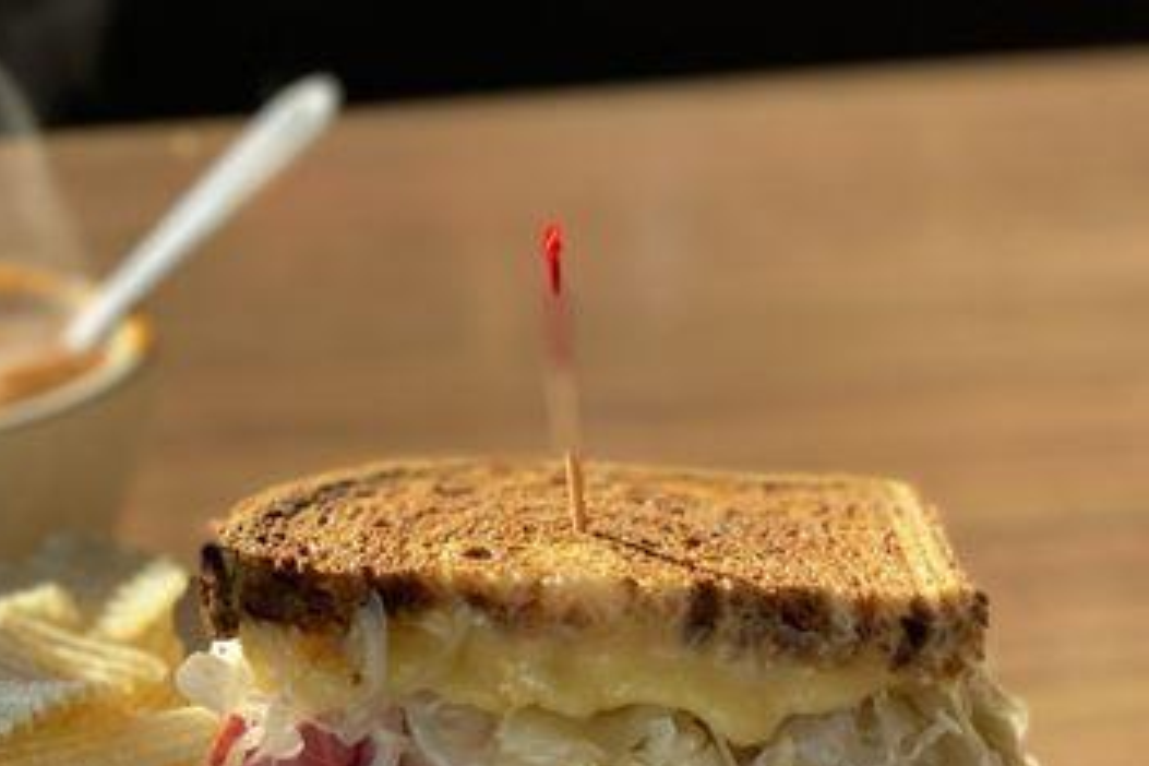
The estimated depth of the melted swiss cheese from the camera is 0.583 m.
The 3D distance between the melted swiss cheese at x=567, y=675 and the sandwich half at x=587, y=744 comes to 0.011 m.
From the lens, the sandwich half is about 0.584 m away.
